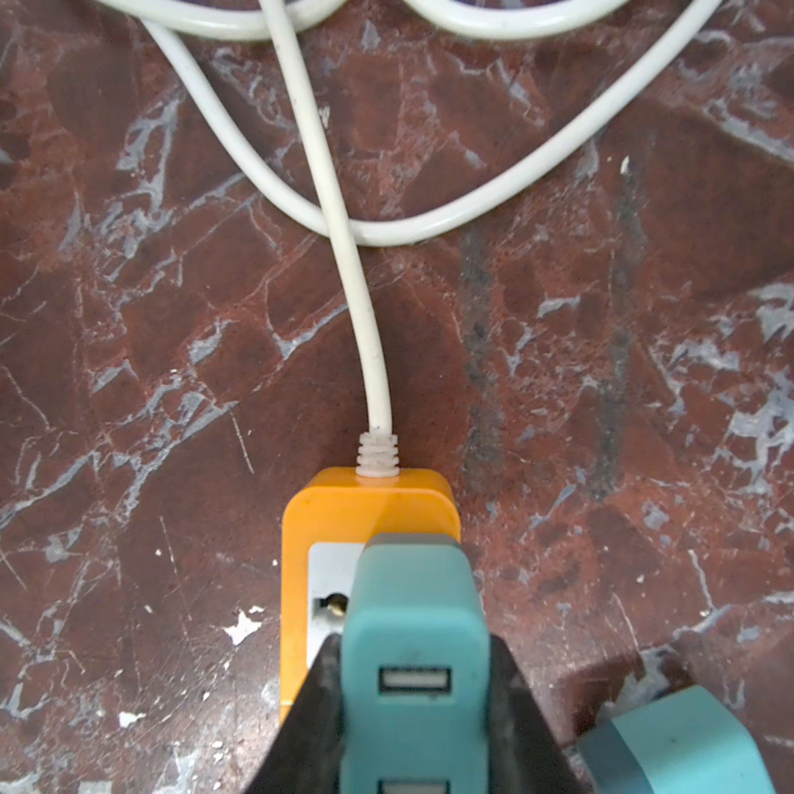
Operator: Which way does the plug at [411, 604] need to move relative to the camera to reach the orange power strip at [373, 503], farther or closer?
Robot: Farther.
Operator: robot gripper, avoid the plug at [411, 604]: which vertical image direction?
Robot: Down.
